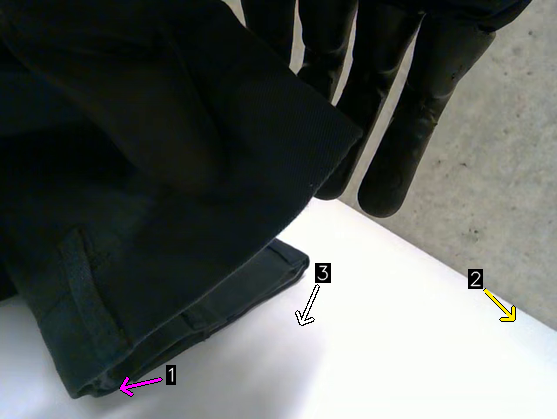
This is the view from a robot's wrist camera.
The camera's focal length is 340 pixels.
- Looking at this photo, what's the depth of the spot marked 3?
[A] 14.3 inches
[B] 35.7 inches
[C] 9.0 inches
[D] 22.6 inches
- [A] 14.3 inches
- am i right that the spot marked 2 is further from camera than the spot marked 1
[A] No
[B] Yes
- [B] Yes
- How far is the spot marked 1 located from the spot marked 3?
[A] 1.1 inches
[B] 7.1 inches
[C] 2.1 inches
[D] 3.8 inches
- [B] 7.1 inches
